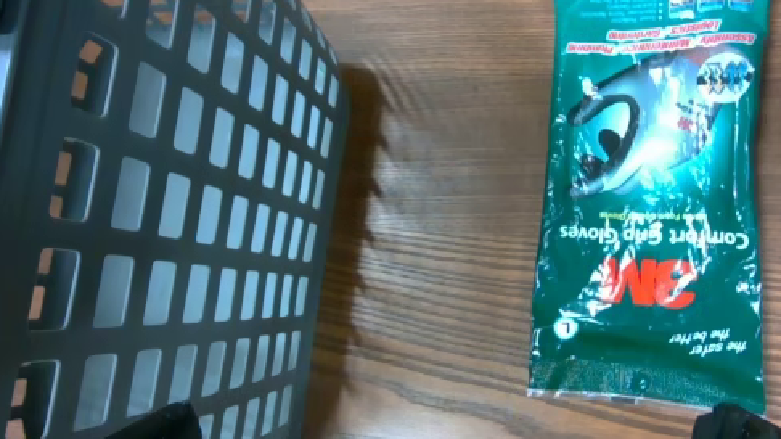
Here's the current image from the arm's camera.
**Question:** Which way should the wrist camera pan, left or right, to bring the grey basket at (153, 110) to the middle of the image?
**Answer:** left

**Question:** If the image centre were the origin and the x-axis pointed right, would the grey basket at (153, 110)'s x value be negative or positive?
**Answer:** negative

